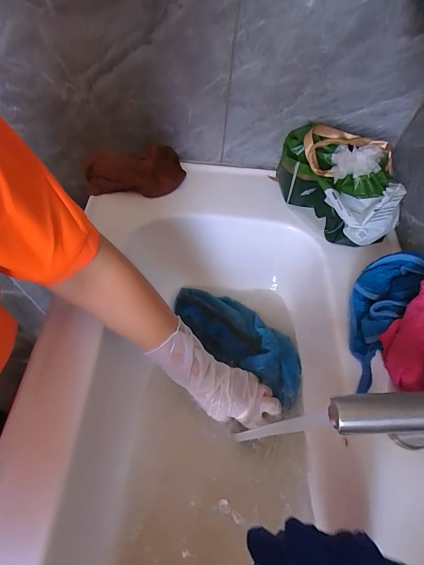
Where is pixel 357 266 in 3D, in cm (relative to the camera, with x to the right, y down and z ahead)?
(21.8, -2.4, 45.4)

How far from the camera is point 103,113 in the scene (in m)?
0.468

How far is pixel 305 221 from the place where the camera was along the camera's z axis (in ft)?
1.561

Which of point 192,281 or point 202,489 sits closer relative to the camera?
point 202,489

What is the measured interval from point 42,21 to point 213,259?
38.7 centimetres

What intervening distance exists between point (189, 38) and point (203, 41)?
0.018 meters

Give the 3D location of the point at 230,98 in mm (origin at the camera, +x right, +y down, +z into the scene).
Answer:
(28, -270, 443)

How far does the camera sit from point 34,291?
0.425 metres

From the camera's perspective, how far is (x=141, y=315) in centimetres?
32.6

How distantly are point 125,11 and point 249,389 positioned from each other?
512 millimetres

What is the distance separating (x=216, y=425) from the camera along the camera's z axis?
413 millimetres

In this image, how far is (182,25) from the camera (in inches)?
14.56

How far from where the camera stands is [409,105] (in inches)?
16.77

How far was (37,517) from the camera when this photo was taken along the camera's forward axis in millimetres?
284

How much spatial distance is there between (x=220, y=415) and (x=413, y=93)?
0.511m

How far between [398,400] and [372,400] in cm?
2.1

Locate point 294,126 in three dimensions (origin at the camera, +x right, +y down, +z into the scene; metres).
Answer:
(0.128, -0.243, 0.470)

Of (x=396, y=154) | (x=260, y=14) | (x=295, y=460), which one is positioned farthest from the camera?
(x=396, y=154)

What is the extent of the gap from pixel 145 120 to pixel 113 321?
1.087 ft

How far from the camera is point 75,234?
0.260m

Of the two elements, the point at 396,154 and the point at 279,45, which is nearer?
the point at 279,45

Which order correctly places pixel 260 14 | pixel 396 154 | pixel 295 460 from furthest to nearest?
1. pixel 396 154
2. pixel 295 460
3. pixel 260 14

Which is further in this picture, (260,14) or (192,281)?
(192,281)
